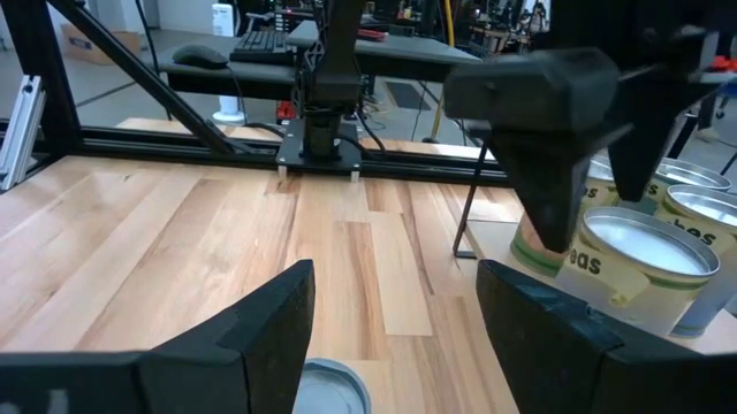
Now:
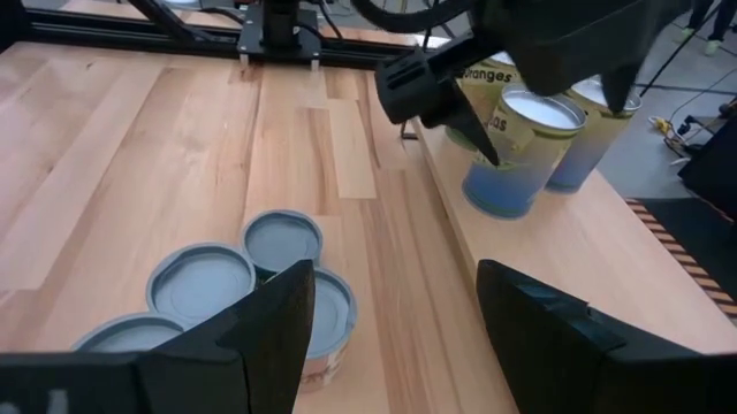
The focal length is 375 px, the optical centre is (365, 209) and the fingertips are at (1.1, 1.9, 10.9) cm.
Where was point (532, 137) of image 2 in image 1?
[646, 284]
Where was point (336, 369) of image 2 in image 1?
out of view
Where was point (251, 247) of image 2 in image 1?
out of view
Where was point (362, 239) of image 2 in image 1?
[418, 397]
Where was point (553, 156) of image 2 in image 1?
[676, 310]
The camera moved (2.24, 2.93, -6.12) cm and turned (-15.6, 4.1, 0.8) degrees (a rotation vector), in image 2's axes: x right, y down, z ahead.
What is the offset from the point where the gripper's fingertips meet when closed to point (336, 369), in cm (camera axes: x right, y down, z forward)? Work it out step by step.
Same point in image 1: out of view, so can't triangulate
Estimated depth ≈ 26.3 cm
Right of the camera = (x − centre x) × depth / focal length = (336 − 365) × 26.3 / 375 = -2.0 cm
Down from the camera = (y − centre y) × depth / focal length = (369 − 209) × 26.3 / 375 = 11.2 cm
Offset = (right, down, depth) − fingertips = (-2.0, 11.2, 26.3) − (1.1, 1.9, 10.9) = (-3.1, 9.3, 15.4) cm
Would closing now pinch that exact spot? no
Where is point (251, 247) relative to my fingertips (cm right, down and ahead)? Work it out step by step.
Same point in image 1: out of view, so can't triangulate
Estimated depth ≈ 30.3 cm
Right of the camera = (x − centre x) × depth / focal length = (251 − 365) × 30.3 / 375 = -9.2 cm
Down from the camera = (y − centre y) × depth / focal length = (247 − 209) × 30.3 / 375 = 3.1 cm
Offset = (right, down, depth) − fingertips = (-9.2, 3.1, 30.3) − (1.1, 1.9, 10.9) = (-10.3, 1.2, 19.4) cm
Would closing now pinch that exact spot? no
